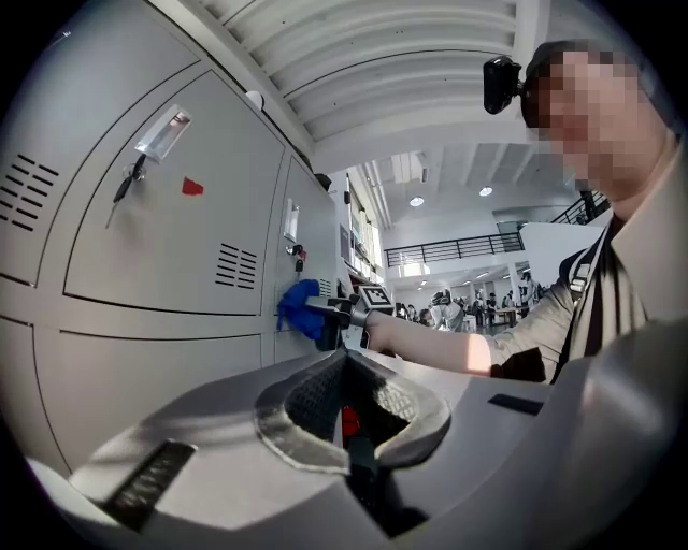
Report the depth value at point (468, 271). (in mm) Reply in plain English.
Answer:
Seen from the camera, point (468, 271) lies at a depth of 4904 mm.
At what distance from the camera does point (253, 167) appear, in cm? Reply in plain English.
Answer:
Point (253, 167) sits 25.6 cm from the camera.
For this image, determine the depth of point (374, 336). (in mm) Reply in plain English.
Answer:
Point (374, 336) sits 290 mm from the camera.
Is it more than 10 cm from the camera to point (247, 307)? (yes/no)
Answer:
Yes
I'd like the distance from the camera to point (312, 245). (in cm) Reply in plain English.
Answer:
The camera sees point (312, 245) at a depth of 44.7 cm.
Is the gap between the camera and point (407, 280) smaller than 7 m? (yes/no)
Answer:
Yes
